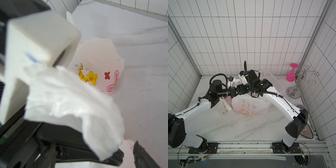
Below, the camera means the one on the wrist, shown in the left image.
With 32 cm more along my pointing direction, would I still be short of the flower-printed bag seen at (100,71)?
no
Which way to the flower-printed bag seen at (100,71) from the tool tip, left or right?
Confirmed: right.
